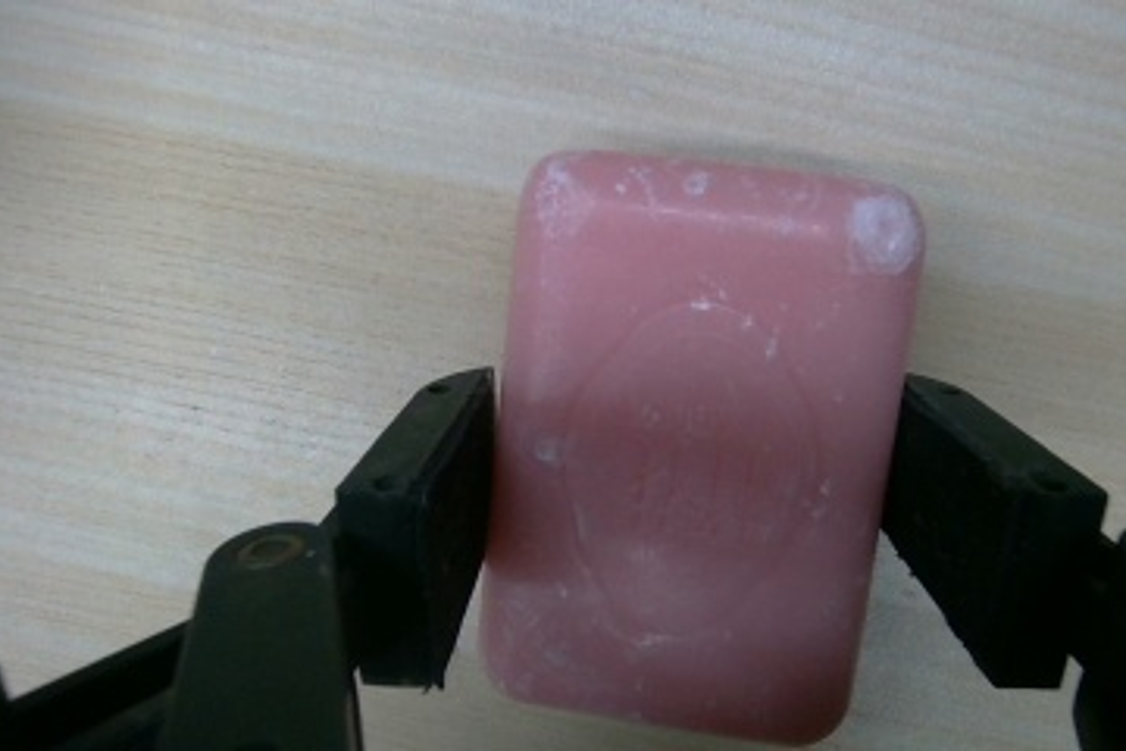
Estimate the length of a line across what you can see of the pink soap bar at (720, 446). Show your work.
Real size ≈ 4.6 cm
Opposite edges: (501, 415), (885, 470)
Apparent size = √((885 - 501)² + (470 - 415)²) = 388 px
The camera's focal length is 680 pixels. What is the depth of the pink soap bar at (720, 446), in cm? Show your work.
Distance = focal length × real size / apparent size = 680 × 4.6 / 388 = 8.1 cm
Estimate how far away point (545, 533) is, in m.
0.082
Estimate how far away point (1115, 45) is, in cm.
10.6
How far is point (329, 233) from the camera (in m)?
0.119
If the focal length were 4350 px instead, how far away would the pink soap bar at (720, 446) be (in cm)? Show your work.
Distance = focal length × real size / apparent size = 4350 × 4.6 / 388 = 51.6 cm
